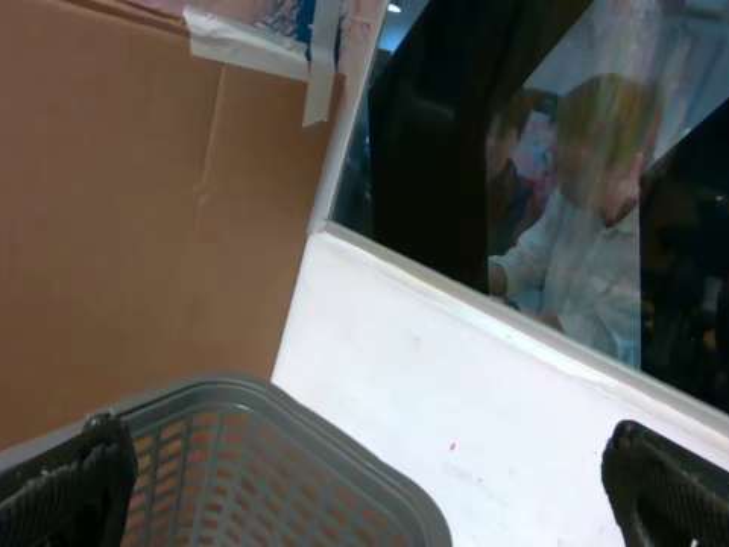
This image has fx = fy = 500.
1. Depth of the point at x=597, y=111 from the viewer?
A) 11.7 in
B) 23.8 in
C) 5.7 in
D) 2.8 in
B) 23.8 in
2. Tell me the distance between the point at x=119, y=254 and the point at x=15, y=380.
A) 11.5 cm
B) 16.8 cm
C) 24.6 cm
B) 16.8 cm
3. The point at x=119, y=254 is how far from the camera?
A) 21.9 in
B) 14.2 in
A) 21.9 in
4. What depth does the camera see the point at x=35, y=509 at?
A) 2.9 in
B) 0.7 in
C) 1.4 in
A) 2.9 in
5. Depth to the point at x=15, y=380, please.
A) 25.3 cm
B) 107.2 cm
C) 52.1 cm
C) 52.1 cm
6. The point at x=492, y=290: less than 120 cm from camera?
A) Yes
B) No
A) Yes
